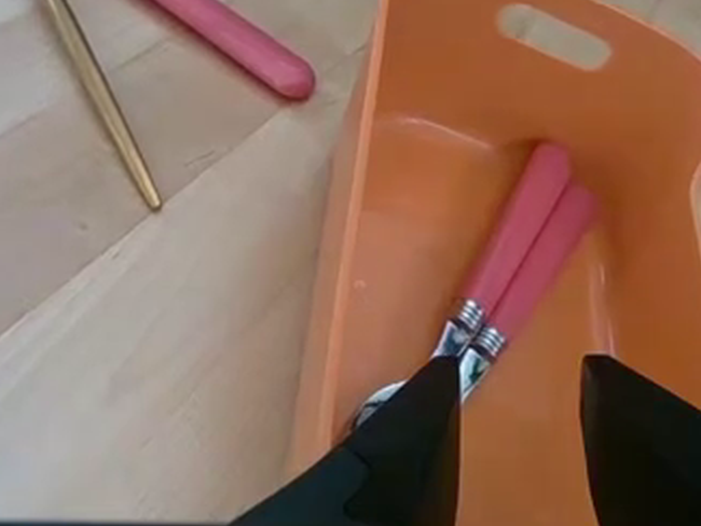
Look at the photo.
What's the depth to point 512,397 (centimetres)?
23.9cm
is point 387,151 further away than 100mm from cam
Yes
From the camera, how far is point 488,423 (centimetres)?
23.1cm
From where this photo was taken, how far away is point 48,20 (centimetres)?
25.4cm
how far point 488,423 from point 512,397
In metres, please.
0.014m
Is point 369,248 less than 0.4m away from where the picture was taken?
Yes
